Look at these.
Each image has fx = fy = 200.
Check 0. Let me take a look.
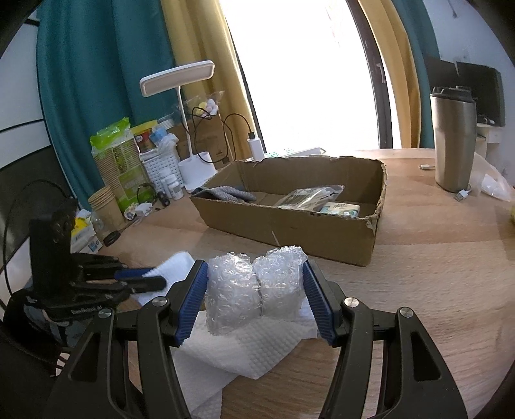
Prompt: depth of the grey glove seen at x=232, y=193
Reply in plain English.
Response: 0.29 m.

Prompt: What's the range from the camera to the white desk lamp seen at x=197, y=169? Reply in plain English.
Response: Looks like 0.51 m.

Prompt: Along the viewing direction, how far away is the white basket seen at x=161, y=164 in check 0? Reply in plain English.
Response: About 0.50 m.

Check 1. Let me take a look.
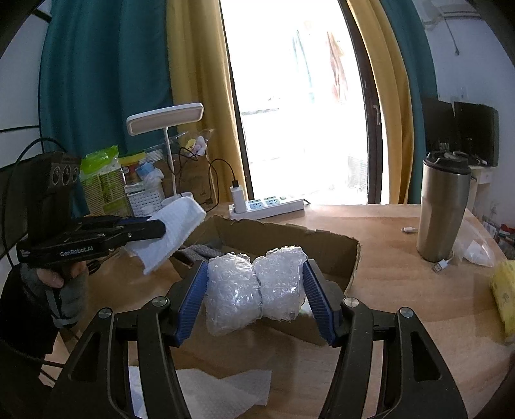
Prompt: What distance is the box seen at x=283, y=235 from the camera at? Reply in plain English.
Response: It's roughly 0.29 m from the lens.

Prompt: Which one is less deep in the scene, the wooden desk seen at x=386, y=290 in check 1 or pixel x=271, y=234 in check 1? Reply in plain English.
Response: The nearer one is the wooden desk seen at x=386, y=290 in check 1.

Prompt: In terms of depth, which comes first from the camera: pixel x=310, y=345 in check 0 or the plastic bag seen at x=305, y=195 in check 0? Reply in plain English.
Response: Pixel x=310, y=345 in check 0, I think.

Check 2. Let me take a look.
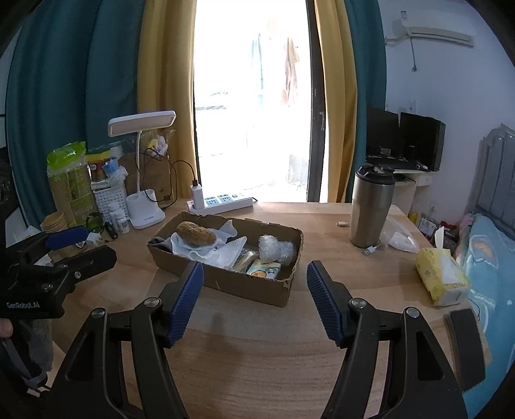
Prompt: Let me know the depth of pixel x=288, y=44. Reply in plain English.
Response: Roughly 1.26 m from the viewpoint.

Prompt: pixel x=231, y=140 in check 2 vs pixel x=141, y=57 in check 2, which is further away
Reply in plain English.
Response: Farther: pixel x=231, y=140 in check 2

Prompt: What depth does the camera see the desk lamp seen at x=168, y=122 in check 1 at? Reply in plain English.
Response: Roughly 0.34 m.

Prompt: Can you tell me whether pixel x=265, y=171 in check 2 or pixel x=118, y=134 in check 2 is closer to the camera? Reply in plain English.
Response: Pixel x=118, y=134 in check 2.

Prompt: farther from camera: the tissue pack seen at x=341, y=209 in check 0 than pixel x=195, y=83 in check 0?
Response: Nope.

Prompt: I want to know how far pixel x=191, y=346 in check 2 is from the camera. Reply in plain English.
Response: 0.22 m from the camera.

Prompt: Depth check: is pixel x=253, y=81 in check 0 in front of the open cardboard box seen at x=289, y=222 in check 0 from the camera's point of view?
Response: Nope.

